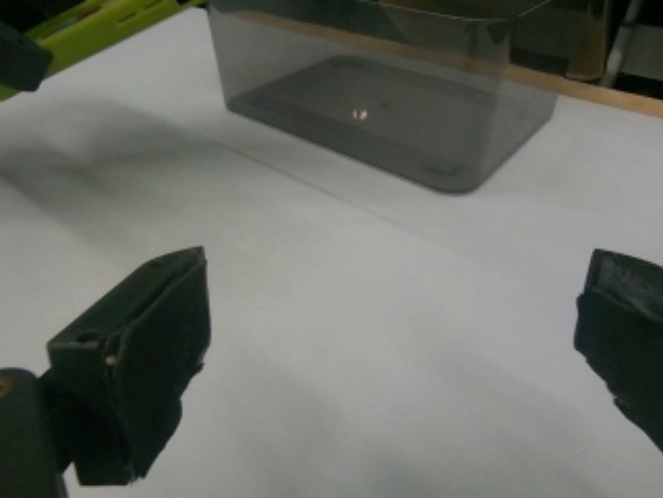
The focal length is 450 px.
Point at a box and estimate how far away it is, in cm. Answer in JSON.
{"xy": [382, 77], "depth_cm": 25.6}
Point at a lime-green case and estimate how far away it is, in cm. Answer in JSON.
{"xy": [102, 21], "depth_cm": 20.9}
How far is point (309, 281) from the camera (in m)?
0.222
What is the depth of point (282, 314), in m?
0.206
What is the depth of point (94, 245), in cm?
24.3
